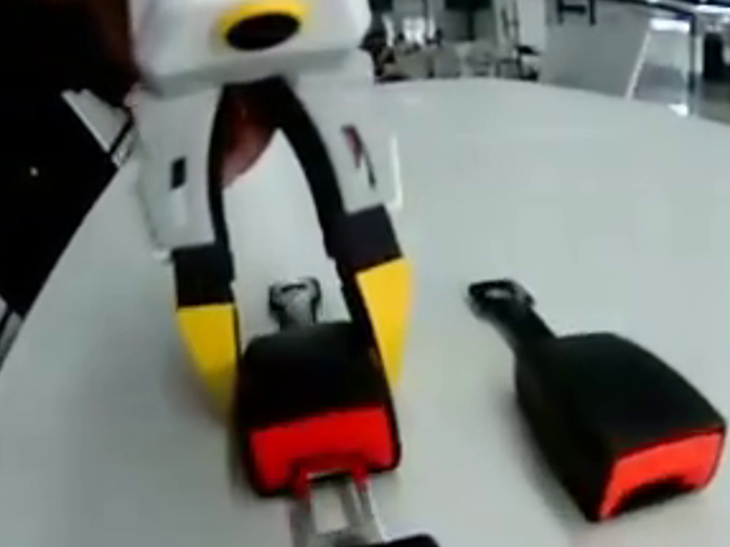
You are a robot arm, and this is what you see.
Prompt: From this vantage point, how far off is the point at <629, 512>?
Response: 5.5in.

Prompt: From this vantage point, how far off is the point at <482, 288>?
Response: 10.7in.

Prompt: From this vantage point, how far off is the point at <62, 306>?
Response: 13.0in.

Prompt: From this vantage point, how far off is the point at <181, 230>?
Response: 7.3in.

Prompt: From this vantage point, how far off is the point at <339, 146>?
Response: 7.9in.

